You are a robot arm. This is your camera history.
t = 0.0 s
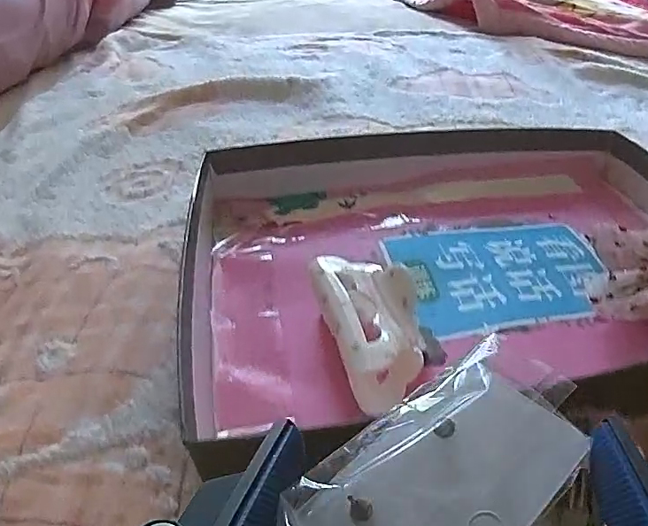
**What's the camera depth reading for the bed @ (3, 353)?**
25.1 centimetres

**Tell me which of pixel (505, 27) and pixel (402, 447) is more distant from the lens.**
Pixel (505, 27)

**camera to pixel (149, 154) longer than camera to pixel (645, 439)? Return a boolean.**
True

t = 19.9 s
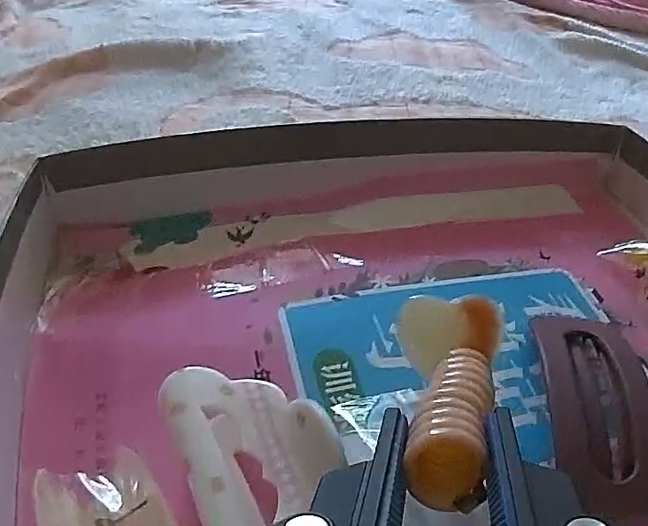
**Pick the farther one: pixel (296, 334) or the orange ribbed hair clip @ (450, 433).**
Pixel (296, 334)

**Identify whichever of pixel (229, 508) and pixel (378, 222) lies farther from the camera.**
Pixel (378, 222)

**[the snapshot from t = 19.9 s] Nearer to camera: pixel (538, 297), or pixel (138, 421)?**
Pixel (138, 421)

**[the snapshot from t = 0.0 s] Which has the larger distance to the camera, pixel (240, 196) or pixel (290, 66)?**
Pixel (290, 66)

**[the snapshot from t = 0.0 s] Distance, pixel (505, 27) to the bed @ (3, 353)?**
76.1 centimetres

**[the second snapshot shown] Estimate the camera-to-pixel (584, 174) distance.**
27.5 centimetres

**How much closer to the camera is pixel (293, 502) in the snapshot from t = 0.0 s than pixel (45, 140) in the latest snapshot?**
19.6 centimetres

